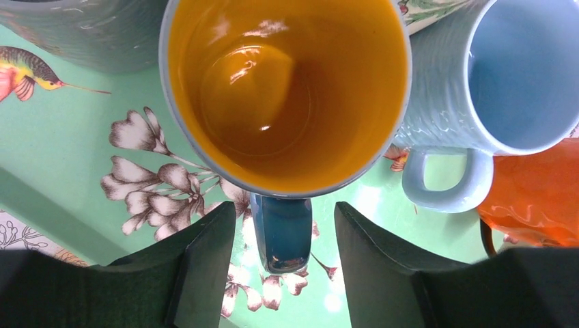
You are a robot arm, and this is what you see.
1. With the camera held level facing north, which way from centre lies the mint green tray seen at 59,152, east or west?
west
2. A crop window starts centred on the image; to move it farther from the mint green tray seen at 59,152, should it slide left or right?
right
